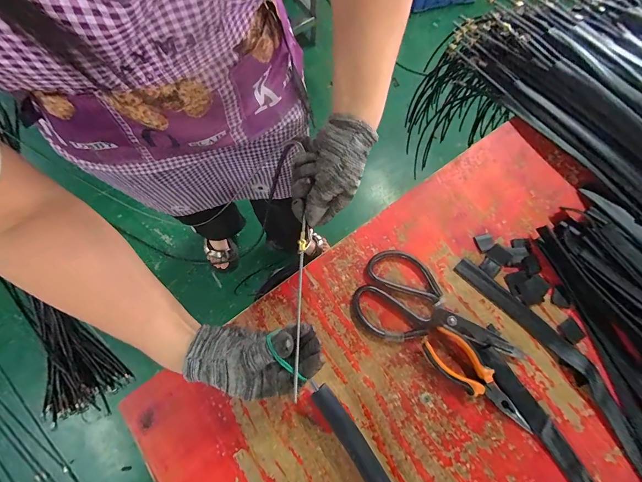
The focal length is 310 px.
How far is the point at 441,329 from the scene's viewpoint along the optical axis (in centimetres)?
40.3

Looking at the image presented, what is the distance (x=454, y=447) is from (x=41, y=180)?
0.523 m

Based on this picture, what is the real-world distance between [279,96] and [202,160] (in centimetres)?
17.6

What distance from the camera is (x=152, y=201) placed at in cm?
63.9

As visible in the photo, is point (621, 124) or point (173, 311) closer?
point (173, 311)

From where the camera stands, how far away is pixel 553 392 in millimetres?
402

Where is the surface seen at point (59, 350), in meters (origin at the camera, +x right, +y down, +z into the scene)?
(-0.882, 0.368, 1.054)

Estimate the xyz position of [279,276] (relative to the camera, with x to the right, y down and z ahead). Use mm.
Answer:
(-158, 135, 1187)

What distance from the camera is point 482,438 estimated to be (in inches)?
15.19

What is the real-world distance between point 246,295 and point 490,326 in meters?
0.917

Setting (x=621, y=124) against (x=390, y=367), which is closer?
(x=390, y=367)

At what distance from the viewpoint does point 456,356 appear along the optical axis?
41.0 cm

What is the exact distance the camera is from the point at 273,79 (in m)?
0.470

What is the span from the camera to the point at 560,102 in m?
0.482

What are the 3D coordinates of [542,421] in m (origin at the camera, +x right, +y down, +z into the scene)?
(0.275, 0.223, 0.388)

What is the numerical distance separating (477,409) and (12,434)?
1.394 meters

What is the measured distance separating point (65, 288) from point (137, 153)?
272 millimetres

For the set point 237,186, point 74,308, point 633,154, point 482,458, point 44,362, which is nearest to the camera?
point 74,308

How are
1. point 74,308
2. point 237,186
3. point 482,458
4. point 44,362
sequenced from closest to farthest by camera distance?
point 74,308 → point 482,458 → point 237,186 → point 44,362

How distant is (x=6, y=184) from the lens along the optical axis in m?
0.258

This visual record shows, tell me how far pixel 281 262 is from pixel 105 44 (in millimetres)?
998

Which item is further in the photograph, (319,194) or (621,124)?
(621,124)

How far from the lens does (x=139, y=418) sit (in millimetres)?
396
